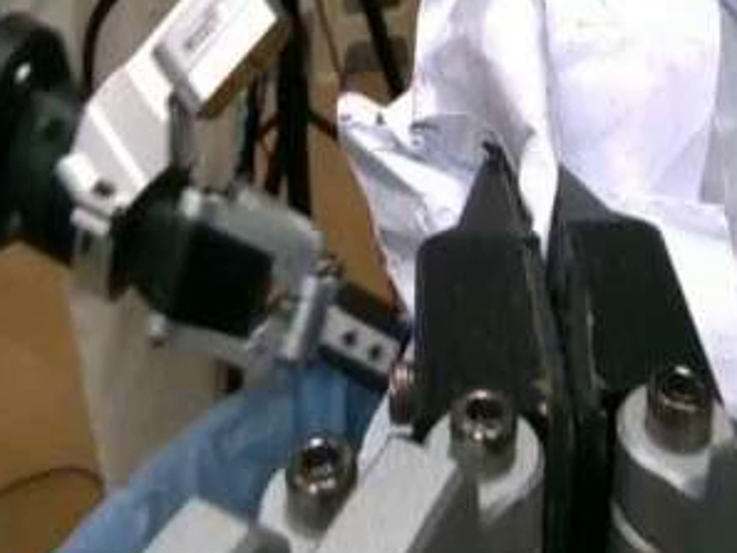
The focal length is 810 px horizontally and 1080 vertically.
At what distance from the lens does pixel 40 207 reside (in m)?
0.28

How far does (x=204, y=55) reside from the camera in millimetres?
270

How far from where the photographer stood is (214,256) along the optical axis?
269 millimetres

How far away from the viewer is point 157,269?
27.1 cm

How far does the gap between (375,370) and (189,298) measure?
2.58 inches

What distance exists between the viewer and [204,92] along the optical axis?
10.60 inches

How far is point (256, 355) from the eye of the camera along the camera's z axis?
11.00 inches

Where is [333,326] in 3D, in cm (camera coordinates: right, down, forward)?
(-1.1, 1.2, 28.2)

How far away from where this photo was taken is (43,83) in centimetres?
28.1

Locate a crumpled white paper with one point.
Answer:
(609, 8)

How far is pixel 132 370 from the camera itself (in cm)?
95.9

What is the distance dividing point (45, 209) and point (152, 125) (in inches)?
1.64

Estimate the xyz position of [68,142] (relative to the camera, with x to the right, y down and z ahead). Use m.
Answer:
(-0.098, -0.034, 0.271)
